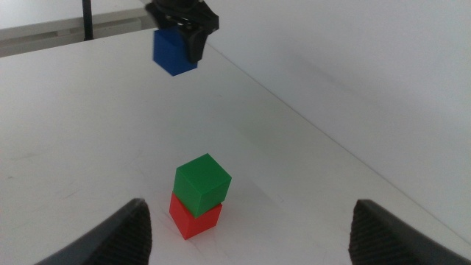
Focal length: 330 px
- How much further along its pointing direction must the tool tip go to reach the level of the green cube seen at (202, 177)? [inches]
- 10.3 in
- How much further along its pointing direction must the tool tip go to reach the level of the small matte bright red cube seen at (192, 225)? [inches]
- 10.8 in
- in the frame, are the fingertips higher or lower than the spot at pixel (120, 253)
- higher
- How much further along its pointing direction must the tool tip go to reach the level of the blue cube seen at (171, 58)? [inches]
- 13.6 in
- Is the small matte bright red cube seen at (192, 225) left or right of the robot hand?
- left
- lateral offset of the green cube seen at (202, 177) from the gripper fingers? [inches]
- left by 1.9 in
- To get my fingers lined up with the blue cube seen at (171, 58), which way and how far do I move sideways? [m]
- left by 0.093 m
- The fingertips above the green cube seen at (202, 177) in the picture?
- no
